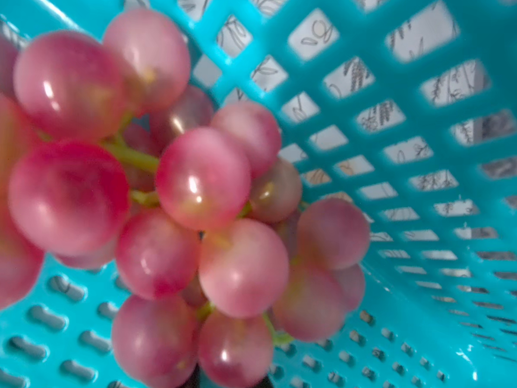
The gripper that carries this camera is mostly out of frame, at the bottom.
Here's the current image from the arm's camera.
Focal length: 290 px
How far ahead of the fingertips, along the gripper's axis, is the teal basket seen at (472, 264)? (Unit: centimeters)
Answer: 0.9 centimeters
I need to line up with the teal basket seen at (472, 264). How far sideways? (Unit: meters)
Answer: Right 0.077 meters
